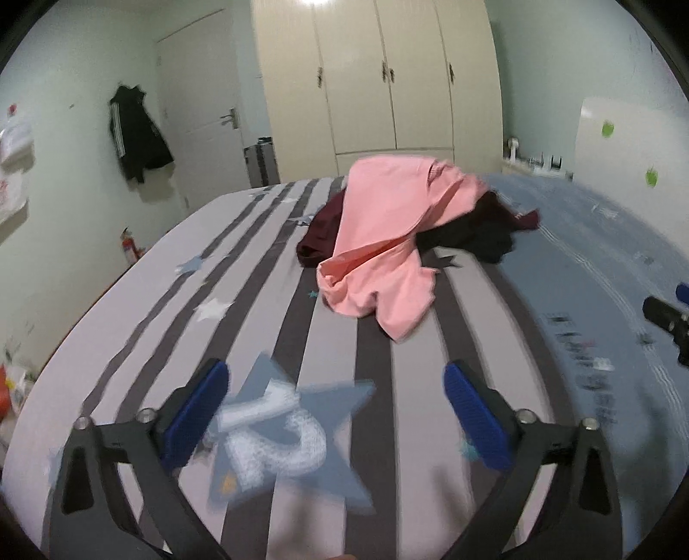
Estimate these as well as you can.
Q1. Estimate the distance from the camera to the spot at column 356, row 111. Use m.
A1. 1.38 m

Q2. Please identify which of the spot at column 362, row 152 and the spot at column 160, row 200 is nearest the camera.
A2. The spot at column 362, row 152

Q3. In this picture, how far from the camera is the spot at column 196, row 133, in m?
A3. 1.77 m

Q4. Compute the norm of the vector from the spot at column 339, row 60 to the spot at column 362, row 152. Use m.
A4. 0.65 m

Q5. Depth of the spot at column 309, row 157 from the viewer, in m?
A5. 1.53 m

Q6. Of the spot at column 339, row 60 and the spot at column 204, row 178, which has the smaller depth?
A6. The spot at column 339, row 60

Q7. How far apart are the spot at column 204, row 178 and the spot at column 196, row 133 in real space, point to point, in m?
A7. 0.44 m

